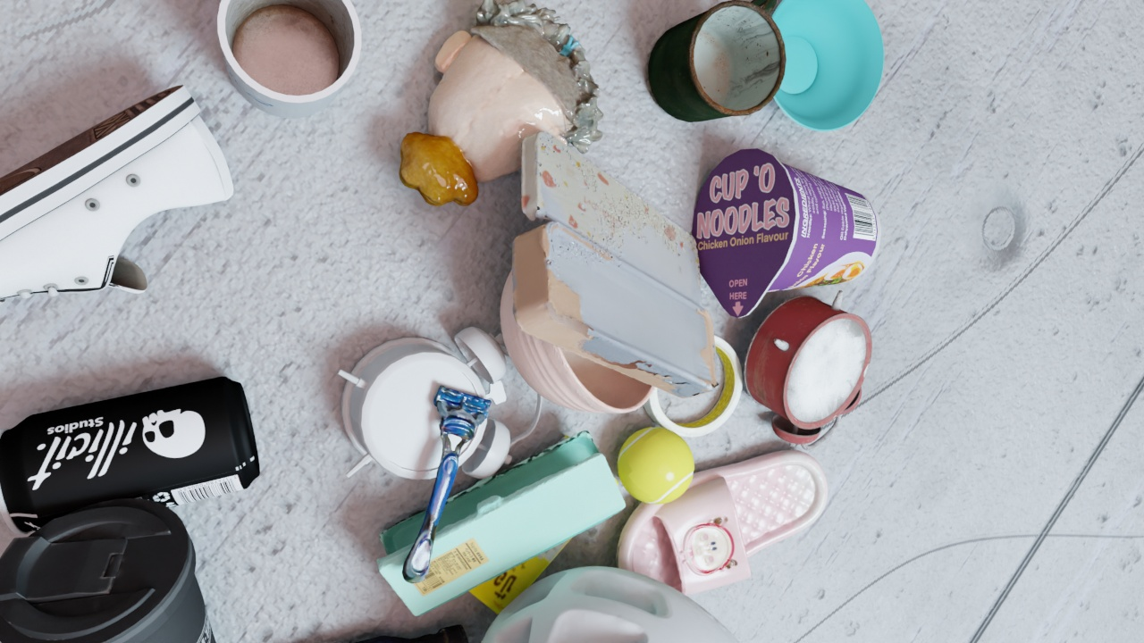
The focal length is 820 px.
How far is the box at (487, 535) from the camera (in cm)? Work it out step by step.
Edges: (385, 580), (611, 468)
Real span ≈ 19.3 cm
Apparent span = √((611 − 385)² + (580 − 468)²) = 252 px
Distance from the camera = focal length × real span ÷ apparent span = 820 × 19.3 ÷ 252 = 62.8 cm
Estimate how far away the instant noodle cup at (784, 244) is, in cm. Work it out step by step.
Edges: (691, 233), (878, 233)
Real span ≈ 15.8 cm
Apparent span = 878 − 691 = 187 px
Distance from the camera = focal length × real span ÷ apparent span = 820 × 15.8 ÷ 187 = 69.3 cm
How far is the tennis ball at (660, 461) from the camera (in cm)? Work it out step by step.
Edges: (616, 465), (694, 465)
Real span ≈ 6.7 cm
Apparent span = 694 − 616 = 78 px
Distance from the camera = focal length × real span ÷ apparent span = 820 × 6.7 ÷ 78 = 70.4 cm
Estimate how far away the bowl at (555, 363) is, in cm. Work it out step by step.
Edges: (501, 292), (640, 407)
Real span ≈ 14.0 cm
Apparent span = √((640 − 501)² + (407 − 292)²) = 180 px
Distance from the camera = focal length × real span ÷ apparent span = 820 × 14.0 ÷ 180 = 63.8 cm
